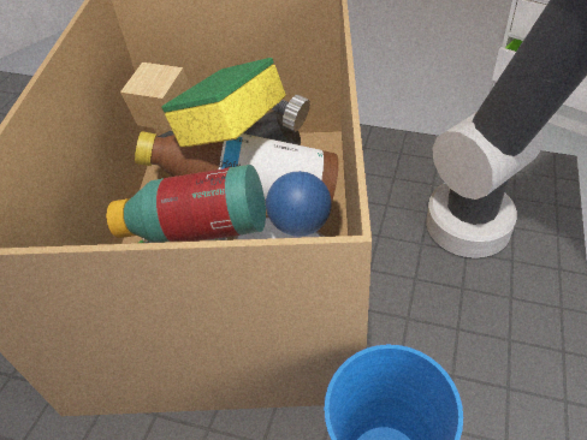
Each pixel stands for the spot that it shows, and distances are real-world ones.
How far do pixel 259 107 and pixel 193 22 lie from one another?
21.3 cm

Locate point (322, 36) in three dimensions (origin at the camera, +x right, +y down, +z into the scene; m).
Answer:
(0.035, -0.215, 0.607)

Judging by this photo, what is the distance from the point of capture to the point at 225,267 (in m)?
0.319

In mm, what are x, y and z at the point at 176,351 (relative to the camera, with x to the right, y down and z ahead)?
(-84, 95, 395)

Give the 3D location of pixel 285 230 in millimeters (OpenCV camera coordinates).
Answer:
(-6, 8, 444)

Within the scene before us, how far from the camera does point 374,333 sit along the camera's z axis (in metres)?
0.505

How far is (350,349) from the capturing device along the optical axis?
0.390 metres

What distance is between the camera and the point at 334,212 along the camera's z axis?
2.006 ft

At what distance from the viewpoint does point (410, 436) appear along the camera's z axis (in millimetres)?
431

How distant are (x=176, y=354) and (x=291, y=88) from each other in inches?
15.07

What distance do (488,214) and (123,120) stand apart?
1.371 ft

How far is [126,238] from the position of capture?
60.9 centimetres

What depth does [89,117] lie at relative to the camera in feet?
1.738

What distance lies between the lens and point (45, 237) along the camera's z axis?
1.469 ft

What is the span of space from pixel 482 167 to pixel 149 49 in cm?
41.0

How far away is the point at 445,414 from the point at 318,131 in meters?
0.438

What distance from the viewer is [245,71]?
1.493 ft
